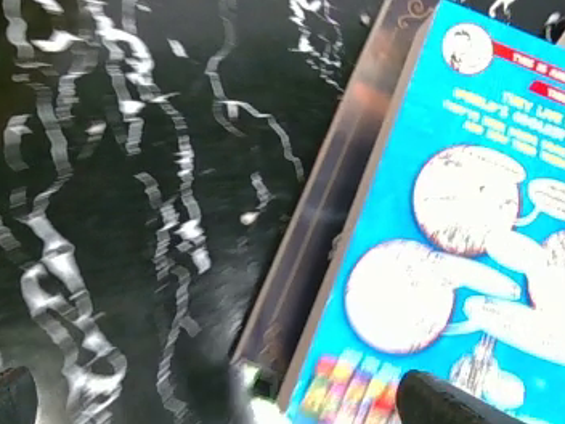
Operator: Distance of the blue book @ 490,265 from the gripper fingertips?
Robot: about 16.7 centimeters
